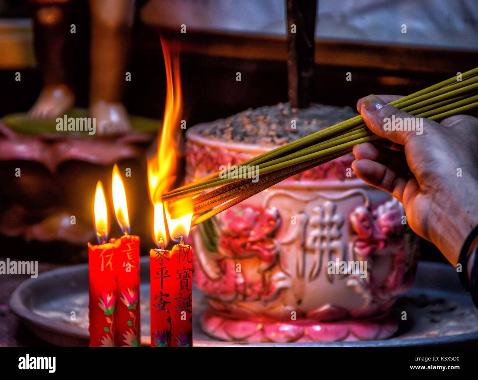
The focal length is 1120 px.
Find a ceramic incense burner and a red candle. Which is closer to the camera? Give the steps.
Ceramic incense burner: at (297, 241), depth ~ 104.3 cm
Red candle: at (125, 271), depth ~ 81.6 cm
Comparison: 81.6 < 104.3
Closer to the camera: red candle
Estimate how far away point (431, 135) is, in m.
0.859
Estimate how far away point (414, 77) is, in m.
1.408
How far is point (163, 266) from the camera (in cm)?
79.6
